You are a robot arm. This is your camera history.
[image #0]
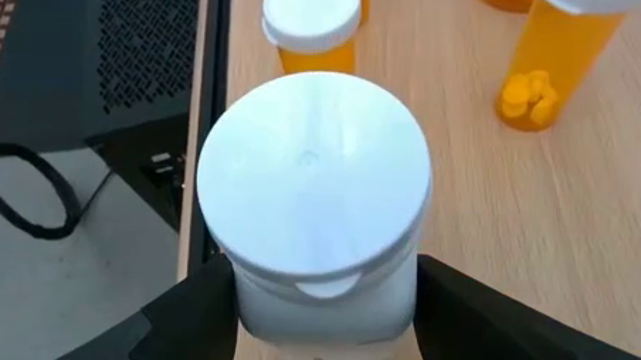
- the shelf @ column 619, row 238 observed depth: 15.0cm
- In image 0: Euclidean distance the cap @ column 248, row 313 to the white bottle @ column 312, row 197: 3.3cm
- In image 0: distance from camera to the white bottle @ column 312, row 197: 7.3cm
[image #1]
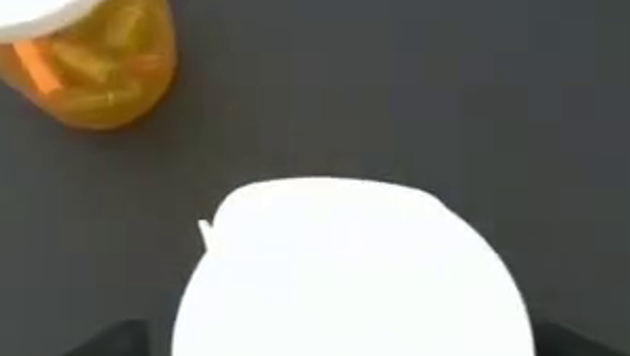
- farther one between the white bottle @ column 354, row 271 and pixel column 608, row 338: pixel column 608, row 338
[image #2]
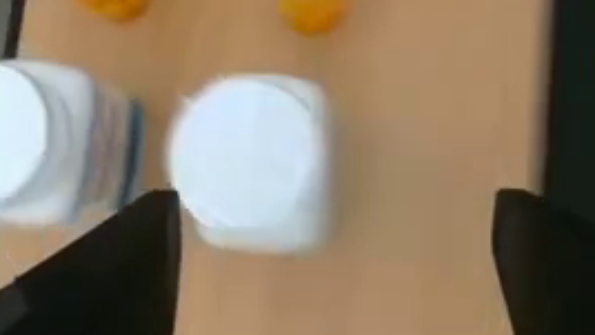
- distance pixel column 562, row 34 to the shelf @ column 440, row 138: 8.5cm
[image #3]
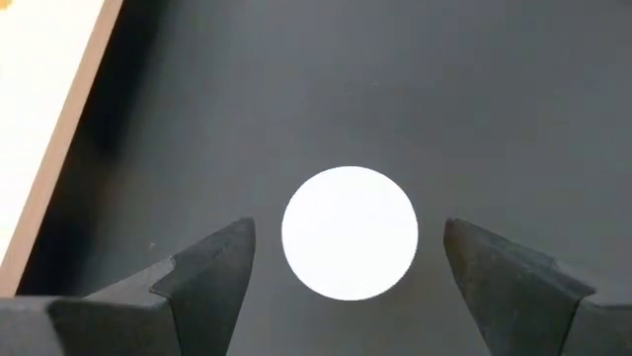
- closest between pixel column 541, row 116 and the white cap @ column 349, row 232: the white cap @ column 349, row 232
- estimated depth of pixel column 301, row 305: 17.0cm
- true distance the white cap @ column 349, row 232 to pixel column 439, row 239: 8.2cm
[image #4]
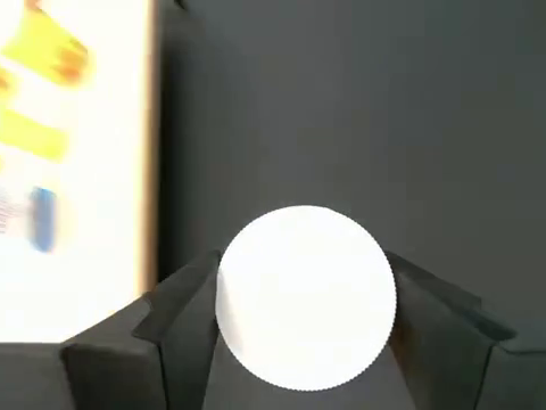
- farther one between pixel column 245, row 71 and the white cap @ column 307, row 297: pixel column 245, row 71
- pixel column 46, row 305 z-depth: 24.4cm
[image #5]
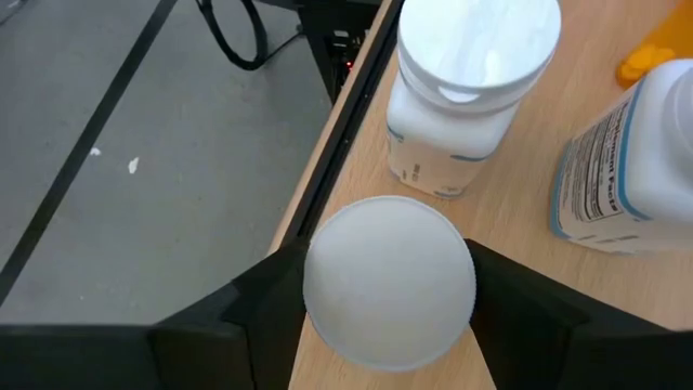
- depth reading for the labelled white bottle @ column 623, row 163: 10.2cm
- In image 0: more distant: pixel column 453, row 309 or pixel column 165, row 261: pixel column 165, row 261
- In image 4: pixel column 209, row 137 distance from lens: 28.7cm
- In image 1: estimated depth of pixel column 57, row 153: 16.5cm
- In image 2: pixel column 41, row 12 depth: 27.6cm
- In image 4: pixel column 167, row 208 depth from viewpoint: 28.6cm
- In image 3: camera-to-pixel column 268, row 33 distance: 23.0cm
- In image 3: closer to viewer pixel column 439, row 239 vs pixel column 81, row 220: pixel column 439, row 239
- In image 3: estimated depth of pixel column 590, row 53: 18.4cm
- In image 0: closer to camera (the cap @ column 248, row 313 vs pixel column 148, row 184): the cap @ column 248, row 313
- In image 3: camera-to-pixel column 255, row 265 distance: 18.1cm
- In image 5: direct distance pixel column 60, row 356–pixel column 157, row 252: 127.3cm
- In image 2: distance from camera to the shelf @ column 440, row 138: 25.8cm
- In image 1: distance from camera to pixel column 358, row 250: 8.5cm
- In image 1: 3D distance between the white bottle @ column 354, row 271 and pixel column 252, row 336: 1.5cm
